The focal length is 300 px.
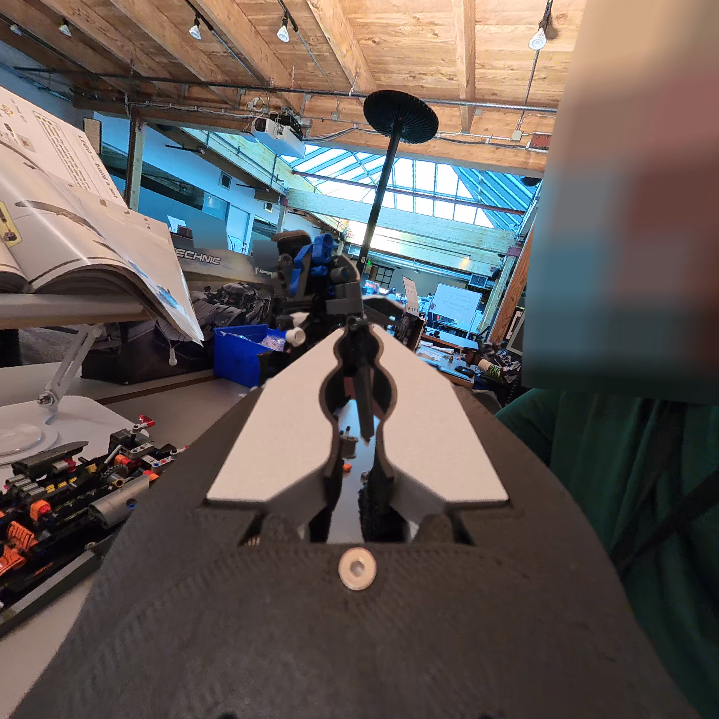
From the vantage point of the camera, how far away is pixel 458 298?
15.832 feet

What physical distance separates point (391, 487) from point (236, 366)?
2.059 ft

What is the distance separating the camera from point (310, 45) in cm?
344.7

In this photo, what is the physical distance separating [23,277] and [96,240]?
0.213 feet

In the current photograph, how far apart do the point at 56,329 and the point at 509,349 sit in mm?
3467

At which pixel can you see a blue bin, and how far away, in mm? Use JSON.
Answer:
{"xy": [241, 354], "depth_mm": 626}

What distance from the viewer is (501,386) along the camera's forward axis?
6.516 ft

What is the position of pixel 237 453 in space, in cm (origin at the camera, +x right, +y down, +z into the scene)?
(-3.0, 2.3, 7.3)

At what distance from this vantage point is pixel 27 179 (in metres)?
0.278

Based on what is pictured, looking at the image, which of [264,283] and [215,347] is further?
[264,283]

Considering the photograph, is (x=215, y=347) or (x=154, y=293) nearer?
(x=154, y=293)

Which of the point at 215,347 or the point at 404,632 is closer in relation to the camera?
the point at 404,632

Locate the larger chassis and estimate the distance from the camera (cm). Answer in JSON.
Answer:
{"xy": [66, 490], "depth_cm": 25.6}

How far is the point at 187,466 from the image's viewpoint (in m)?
0.070

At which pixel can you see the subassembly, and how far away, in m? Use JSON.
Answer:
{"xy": [319, 280], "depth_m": 0.154}

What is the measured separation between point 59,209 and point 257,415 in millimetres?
351

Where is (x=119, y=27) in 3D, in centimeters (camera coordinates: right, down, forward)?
(-319.0, -441.3, 400.6)

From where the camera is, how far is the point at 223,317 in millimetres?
673

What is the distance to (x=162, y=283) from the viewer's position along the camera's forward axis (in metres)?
0.442

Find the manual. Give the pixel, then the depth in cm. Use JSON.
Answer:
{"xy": [78, 233], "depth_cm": 27.4}

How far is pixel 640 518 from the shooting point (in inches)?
10.87
